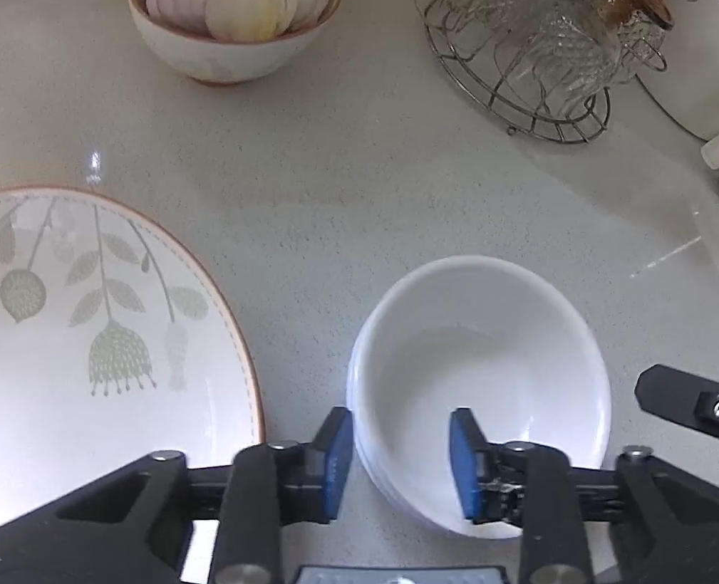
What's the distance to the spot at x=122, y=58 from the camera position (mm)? About 281 millimeters
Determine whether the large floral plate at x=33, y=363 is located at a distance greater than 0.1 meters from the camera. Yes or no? Yes
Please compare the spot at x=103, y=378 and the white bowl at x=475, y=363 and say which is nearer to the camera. The spot at x=103, y=378
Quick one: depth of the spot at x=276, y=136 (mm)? About 293 millimeters
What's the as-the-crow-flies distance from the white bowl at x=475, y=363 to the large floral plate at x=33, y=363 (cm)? About 19.6 centimeters
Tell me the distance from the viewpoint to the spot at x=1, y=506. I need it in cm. About 17.5 centimeters
